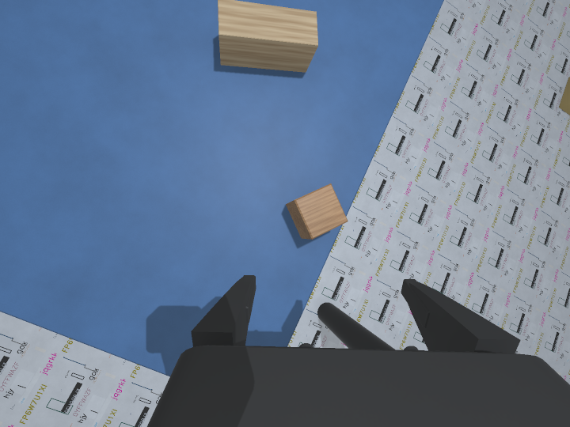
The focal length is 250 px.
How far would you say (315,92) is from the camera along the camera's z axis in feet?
1.059

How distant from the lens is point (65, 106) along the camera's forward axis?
26.4 centimetres

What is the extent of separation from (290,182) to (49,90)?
269 mm

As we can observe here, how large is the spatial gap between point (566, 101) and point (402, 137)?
1.131 meters

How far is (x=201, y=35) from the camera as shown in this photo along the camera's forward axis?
0.298 m

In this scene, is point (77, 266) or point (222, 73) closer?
point (77, 266)

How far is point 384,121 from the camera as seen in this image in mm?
340

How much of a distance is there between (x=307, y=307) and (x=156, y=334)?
960 millimetres

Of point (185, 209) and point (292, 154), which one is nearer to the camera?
point (185, 209)

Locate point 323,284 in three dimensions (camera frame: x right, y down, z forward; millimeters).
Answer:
(177, 326, 1171)

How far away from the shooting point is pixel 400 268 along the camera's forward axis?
4.129 feet

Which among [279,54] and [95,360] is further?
[95,360]

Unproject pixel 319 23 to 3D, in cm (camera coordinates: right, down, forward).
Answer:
(4.5, -24.7, 33.1)

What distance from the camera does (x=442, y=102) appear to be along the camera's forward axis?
1378 mm

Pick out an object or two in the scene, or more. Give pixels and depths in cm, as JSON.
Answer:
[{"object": "block", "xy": [266, 35], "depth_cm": 26.3}, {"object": "cube", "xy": [317, 213], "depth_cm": 26.5}]

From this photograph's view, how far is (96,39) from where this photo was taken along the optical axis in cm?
27.4

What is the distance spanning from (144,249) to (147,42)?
9.09 inches

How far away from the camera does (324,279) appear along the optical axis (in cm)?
117.4
